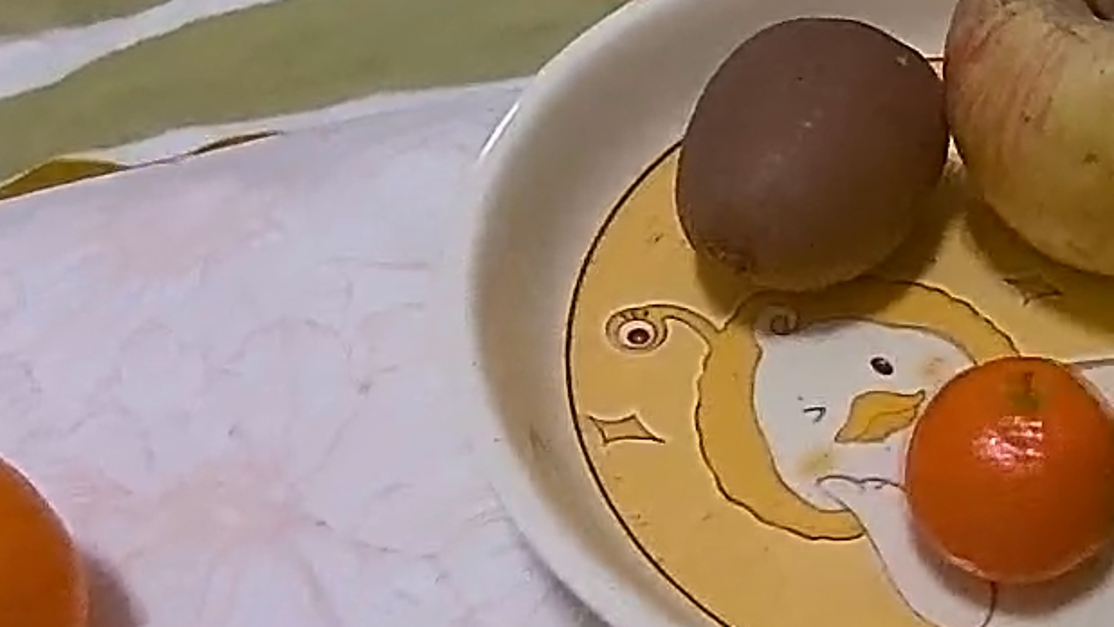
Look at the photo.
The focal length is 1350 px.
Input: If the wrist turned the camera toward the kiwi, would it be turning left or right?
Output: right
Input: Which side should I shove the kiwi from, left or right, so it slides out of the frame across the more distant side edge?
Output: right
